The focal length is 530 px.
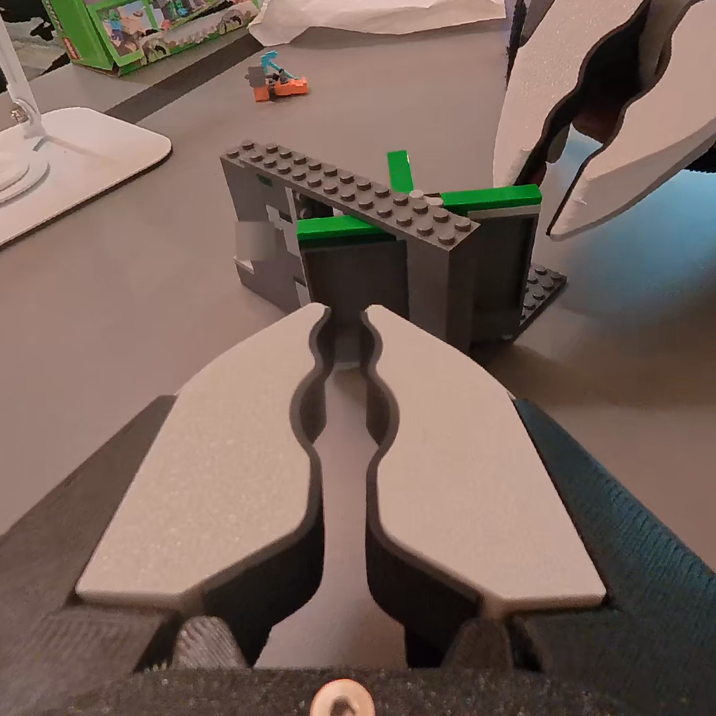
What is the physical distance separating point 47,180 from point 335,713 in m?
0.412

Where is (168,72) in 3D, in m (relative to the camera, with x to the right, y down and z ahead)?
(-0.182, -0.275, 0.504)

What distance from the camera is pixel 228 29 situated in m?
0.567

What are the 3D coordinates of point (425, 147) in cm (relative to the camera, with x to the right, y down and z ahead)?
(4.5, -14.3, 35.6)

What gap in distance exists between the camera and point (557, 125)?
182 millimetres

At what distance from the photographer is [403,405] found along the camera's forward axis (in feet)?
0.309

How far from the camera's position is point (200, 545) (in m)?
0.069

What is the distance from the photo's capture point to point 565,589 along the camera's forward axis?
65 mm

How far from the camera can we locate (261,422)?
8.9 cm

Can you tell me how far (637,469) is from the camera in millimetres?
187

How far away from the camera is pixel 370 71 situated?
0.455 metres

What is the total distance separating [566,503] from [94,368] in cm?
22.6

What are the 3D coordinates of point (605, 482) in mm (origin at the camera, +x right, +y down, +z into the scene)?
(37, 18, 80)

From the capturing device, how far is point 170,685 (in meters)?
0.051
